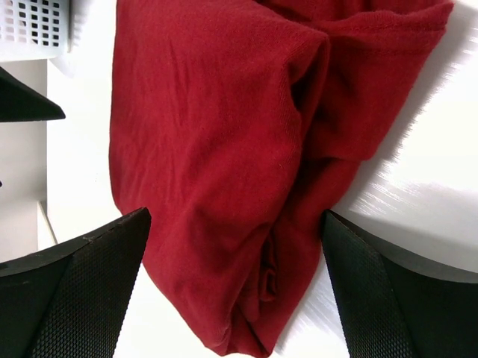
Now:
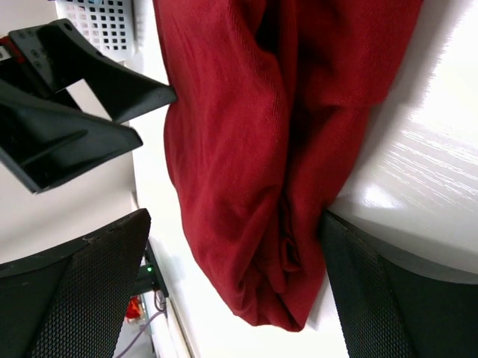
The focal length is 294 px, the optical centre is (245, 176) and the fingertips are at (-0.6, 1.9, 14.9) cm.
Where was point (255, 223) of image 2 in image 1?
[246, 257]
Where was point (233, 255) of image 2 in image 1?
[220, 288]
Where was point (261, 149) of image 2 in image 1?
[266, 191]
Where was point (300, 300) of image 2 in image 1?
[271, 328]
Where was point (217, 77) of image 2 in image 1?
[220, 115]
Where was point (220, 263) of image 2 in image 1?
[203, 297]
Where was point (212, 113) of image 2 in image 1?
[200, 146]
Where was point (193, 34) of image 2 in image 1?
[202, 70]
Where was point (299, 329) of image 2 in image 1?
[267, 355]
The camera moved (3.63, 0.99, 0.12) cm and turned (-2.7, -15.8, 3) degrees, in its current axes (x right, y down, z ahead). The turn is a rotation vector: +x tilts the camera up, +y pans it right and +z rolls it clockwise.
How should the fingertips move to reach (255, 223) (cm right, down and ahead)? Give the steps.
Same point in image 1: (246, 257)
Lens distortion: small
With the camera's turn undone = (246, 257) rotated by (2.7, 15.8, -3) degrees = (333, 243)
Shift in x = 333 - 255 = 78 px
Pixels from centre = 333 - 245 = 88 px
Depth = (focal length · move right - pixels from centre · move ahead) / shift = (294 · 3.63 - 88 · 0.12) / 78 = (1067.22 - 10.56) / 78 = 1056.66 / 78 = 13.5 cm
Right of the camera = (x - centre x) · depth / focal length = (255 - 245) · 13.5 / 294 = 0.5 cm
Down from the camera = (y - centre y) · depth / focal length = (223 - 176) · 13.5 / 294 = 2.2 cm
From the fingertips = (right, down, depth) - fingertips = (0.5, 2.2, 13.5) - (-0.6, 1.9, 14.9) = (1.1, 0.3, -1.4) cm
If I closed now, would that point be between the fingertips? yes
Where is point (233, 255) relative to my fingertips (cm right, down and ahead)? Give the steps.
Same point in image 1: (220, 288)
Lens distortion: small
With the camera's turn undone = (220, 288) rotated by (2.7, 15.8, -3) degrees = (307, 273)
Shift in x = 307 - 233 = 74 px
Pixels from centre = 307 - 245 = 62 px
Depth = (focal length · move right - pixels from centre · move ahead) / shift = (294 · 3.63 - 62 · 0.12) / 74 = (1067.22 - 7.44) / 74 = 1059.78 / 74 = 14.3 cm
Right of the camera = (x - centre x) · depth / focal length = (233 - 245) · 14.3 / 294 = -0.6 cm
Down from the camera = (y - centre y) · depth / focal length = (255 - 176) · 14.3 / 294 = 3.8 cm
From the fingertips = (right, down, depth) - fingertips = (-0.6, 3.8, 14.3) - (-0.6, 1.9, 14.9) = (0.0, 1.9, -0.6) cm
If I closed now, would that point be between the fingertips? yes
